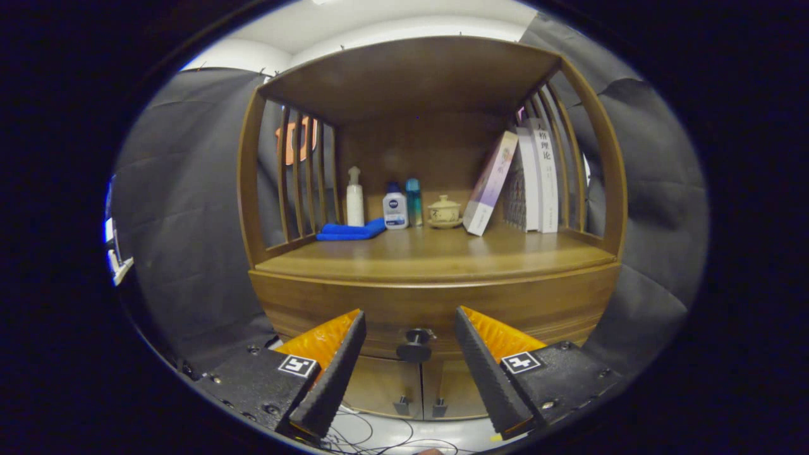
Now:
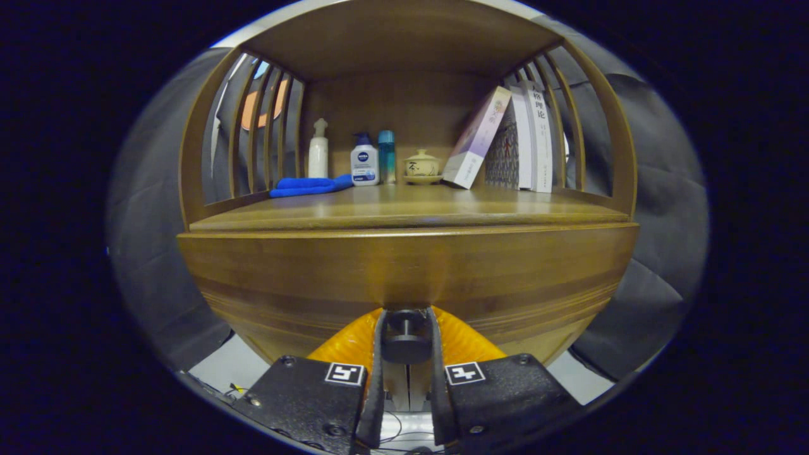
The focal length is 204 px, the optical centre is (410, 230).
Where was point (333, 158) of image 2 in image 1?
[367, 202]
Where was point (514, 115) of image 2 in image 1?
[521, 160]
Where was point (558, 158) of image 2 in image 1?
[562, 197]
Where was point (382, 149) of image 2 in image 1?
[410, 196]
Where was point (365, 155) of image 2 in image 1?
[395, 203]
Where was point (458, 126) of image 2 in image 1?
[474, 170]
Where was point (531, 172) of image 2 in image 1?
[538, 214]
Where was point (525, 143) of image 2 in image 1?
[532, 186]
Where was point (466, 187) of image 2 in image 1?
[479, 234]
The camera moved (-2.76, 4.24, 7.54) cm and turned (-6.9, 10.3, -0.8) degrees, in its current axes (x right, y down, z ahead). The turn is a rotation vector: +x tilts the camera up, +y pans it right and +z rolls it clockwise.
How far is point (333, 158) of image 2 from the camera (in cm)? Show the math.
Match in image 1: (367, 202)
Lens distortion: too large to triangulate
Depth by eye ≈ 45.2 cm
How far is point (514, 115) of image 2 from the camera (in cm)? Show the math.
Match in image 1: (521, 160)
Lens distortion: too large to triangulate
Depth by eye ≈ 27.1 cm
